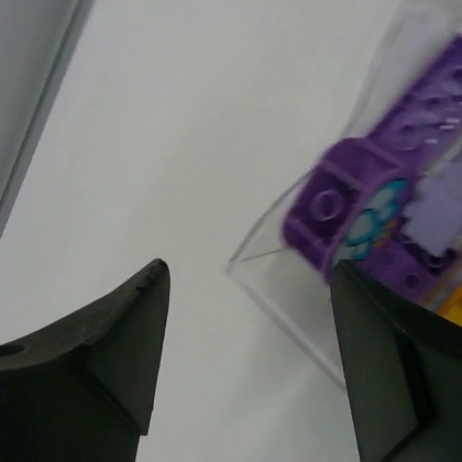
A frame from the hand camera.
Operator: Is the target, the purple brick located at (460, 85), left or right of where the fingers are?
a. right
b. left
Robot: a
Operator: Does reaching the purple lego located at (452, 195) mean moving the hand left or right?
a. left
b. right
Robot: b
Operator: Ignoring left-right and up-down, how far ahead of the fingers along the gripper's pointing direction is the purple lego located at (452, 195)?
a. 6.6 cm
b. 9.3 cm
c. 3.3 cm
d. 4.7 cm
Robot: c
